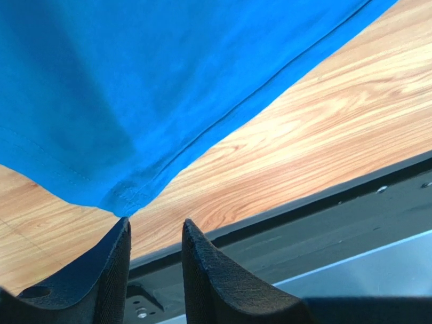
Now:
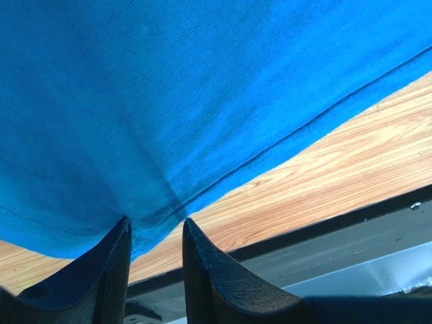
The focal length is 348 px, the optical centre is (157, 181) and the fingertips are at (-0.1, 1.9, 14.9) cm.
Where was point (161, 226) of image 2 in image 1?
[157, 180]
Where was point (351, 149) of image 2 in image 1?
[308, 118]
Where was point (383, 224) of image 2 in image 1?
[358, 209]
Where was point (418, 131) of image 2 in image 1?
[359, 104]
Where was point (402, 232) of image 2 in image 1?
[378, 221]
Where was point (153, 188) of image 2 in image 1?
[153, 142]
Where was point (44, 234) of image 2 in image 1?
[65, 176]
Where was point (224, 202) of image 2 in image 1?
[211, 165]
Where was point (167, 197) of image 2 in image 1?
[161, 150]
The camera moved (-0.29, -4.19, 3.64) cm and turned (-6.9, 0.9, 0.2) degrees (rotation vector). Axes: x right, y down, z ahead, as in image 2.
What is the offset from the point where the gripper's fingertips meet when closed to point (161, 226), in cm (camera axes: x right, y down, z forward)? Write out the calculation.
In image 1: (157, 180)
Lens distortion: small
With the camera's turn undone = (157, 180) rotated by (6.9, -0.9, -0.2) degrees = (151, 138)
Shift in y = 138 − 226 = -88 px
Pixels from centre = 138 − 181 = -43 px
Depth = (focal length × move down − pixels from centre × move ahead) ÷ shift = (348 × (-4.19) − (-43) × 3.64) ÷ (-88) = (-1458.12 − (-156.52)) ÷ (-88) = -1301.6 ÷ (-88) = 14.8 cm
Right of the camera = (x − centre x) × depth ÷ focal length = (161 − 157) × 14.8 ÷ 348 = 0.2 cm
Down from the camera = (y − centre y) × depth ÷ focal length = (226 − 181) × 14.8 ÷ 348 = 1.9 cm
From the fingertips = (right, down, depth) − fingertips = (0.2, 1.9, 14.8) − (-0.1, 1.9, 14.9) = (0.3, 0.0, -0.1) cm
Would the fingertips close on that exact spot? yes
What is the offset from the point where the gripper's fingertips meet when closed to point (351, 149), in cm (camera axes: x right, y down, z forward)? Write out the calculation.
In image 1: (308, 118)
Lens distortion: small
With the camera's turn undone = (308, 118) rotated by (6.9, -0.9, -0.2) degrees = (306, 74)
Shift in y = 74 − 149 = -75 px
Pixels from centre = 74 − 181 = -107 px
Depth = (focal length × move down − pixels from centre × move ahead) ÷ shift = (348 × (-4.19) − (-107) × 3.64) ÷ (-75) = (-1458.12 − (-389.48)) ÷ (-75) = -1068.64 ÷ (-75) = 14.2 cm
Right of the camera = (x − centre x) × depth ÷ focal length = (351 − 157) × 14.2 ÷ 348 = 7.9 cm
Down from the camera = (y − centre y) × depth ÷ focal length = (149 − 181) × 14.2 ÷ 348 = -1.3 cm
From the fingertips = (right, down, depth) − fingertips = (7.9, -1.3, 14.2) − (-0.1, 1.9, 14.9) = (8.0, -3.2, -0.7) cm
Would the fingertips close on that exact spot? no
